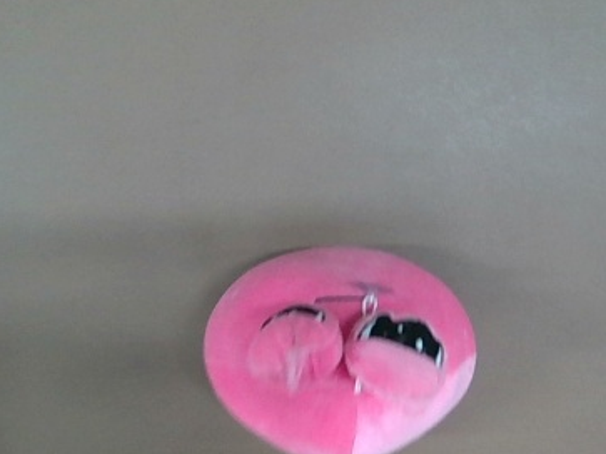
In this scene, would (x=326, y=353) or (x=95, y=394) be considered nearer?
(x=326, y=353)

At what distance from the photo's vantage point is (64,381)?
1.809 feet

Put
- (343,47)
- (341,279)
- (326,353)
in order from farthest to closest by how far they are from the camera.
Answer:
(343,47)
(341,279)
(326,353)

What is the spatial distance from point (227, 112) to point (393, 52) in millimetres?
133

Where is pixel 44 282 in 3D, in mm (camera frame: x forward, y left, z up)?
(544, 208, -47)

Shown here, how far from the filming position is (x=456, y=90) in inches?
19.21

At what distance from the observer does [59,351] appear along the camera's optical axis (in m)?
0.549

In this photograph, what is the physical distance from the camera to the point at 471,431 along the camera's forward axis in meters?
0.515

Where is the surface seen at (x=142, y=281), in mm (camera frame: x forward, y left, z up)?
(534, 128, -45)

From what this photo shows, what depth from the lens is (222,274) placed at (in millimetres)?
526

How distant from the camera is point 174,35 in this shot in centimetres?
51.0

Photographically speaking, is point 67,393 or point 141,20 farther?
point 67,393

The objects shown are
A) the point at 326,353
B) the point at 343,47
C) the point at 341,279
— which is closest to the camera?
the point at 326,353

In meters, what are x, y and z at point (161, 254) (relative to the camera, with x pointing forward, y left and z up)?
(0.530, 0.112, -0.023)

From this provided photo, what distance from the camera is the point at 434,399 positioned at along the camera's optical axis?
36.8 cm

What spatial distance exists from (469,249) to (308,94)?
173mm

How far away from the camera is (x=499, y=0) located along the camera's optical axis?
0.477m

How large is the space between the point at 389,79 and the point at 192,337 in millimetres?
258

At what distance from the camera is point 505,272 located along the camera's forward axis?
498mm

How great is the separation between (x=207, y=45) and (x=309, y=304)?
23.7 centimetres

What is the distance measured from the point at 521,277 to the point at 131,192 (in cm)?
31.5

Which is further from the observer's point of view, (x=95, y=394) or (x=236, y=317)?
(x=95, y=394)

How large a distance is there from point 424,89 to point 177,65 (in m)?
0.187
